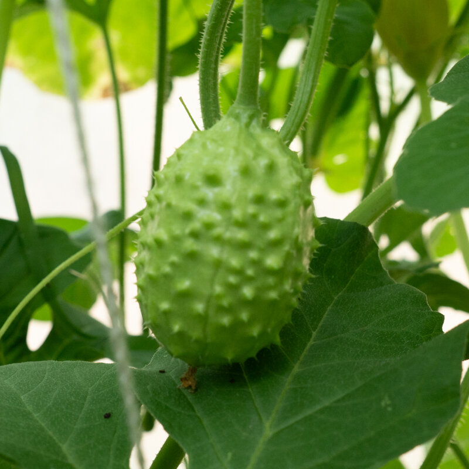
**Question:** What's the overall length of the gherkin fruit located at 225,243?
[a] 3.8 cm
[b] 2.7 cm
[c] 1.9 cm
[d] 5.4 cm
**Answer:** d

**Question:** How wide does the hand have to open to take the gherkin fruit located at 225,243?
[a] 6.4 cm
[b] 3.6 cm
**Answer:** b

